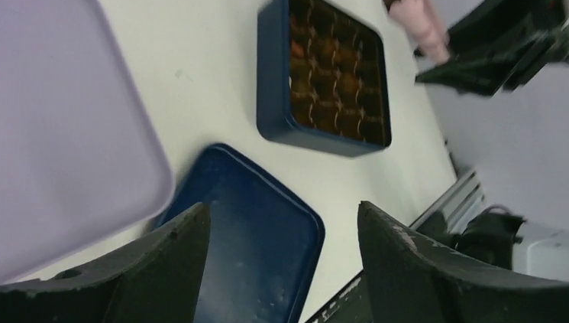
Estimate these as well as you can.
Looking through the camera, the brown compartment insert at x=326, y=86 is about 16 inches away.
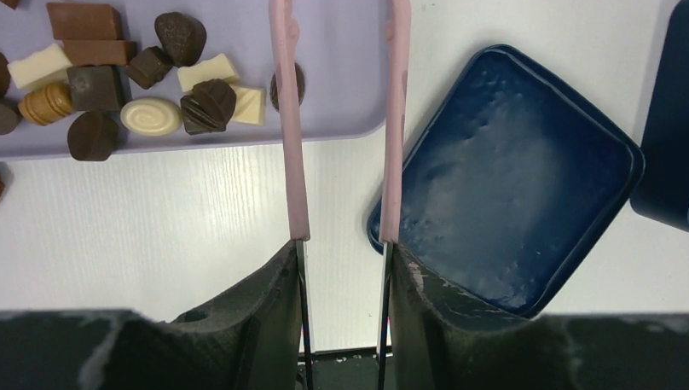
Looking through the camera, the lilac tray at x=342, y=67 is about 11 inches away.
